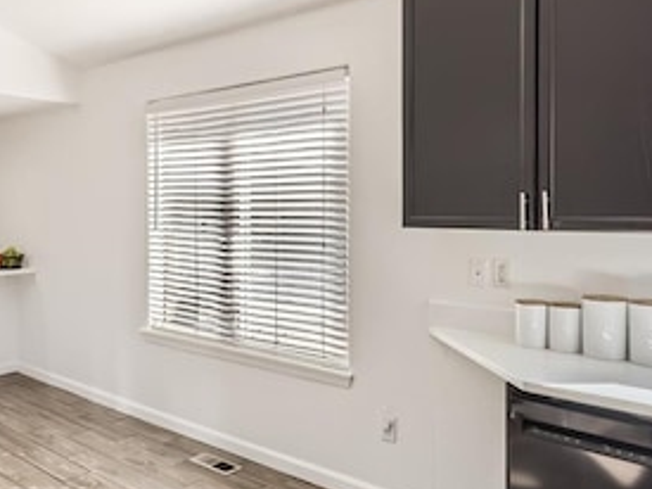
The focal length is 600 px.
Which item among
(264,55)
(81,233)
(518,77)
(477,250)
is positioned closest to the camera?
(518,77)

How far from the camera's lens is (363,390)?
10.1ft

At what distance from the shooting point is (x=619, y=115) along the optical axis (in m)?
2.04

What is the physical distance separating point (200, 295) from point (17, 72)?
2002 millimetres

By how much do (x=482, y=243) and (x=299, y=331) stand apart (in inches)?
41.6

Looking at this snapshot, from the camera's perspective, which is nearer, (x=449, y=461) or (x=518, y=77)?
(x=518, y=77)

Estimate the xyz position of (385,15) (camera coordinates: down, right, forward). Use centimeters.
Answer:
(-107, 24, 285)

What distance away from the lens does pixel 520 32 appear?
85.5 inches

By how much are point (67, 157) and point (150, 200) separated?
1.04 meters

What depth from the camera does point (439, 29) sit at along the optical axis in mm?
2328

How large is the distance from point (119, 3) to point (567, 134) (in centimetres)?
238

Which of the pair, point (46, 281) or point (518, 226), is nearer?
point (518, 226)

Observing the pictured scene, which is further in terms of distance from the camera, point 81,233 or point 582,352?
point 81,233

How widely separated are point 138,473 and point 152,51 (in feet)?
8.45

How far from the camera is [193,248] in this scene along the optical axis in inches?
144

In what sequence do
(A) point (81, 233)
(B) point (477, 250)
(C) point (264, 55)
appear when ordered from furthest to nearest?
1. (A) point (81, 233)
2. (C) point (264, 55)
3. (B) point (477, 250)

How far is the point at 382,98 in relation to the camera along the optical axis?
9.55 ft

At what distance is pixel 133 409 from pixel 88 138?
1.97 meters

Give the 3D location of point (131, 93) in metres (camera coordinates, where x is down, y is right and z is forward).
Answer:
(-1.04, -1.35, 3.87)

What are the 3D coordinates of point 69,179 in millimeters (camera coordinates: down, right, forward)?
(-508, -2003, 4328)

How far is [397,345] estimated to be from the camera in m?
2.97

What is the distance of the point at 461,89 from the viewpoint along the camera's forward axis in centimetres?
230

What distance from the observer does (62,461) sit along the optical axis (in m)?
3.24
